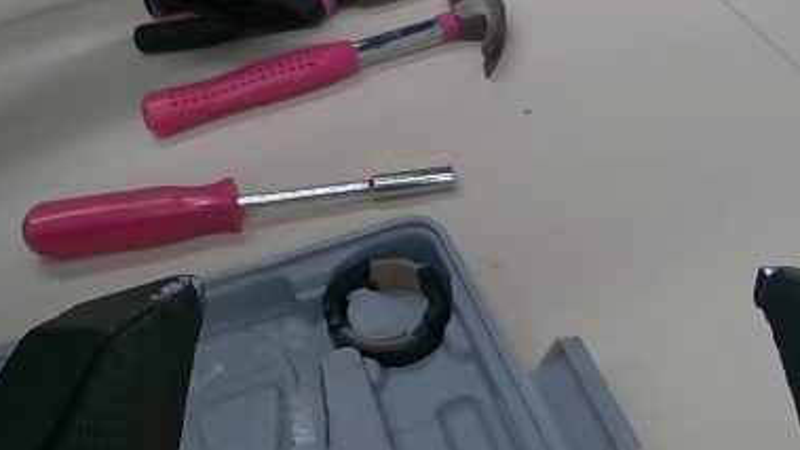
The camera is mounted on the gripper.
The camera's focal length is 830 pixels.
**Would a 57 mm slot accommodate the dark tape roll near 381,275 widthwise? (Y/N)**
Y.

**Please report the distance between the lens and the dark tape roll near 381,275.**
~29.6 cm.

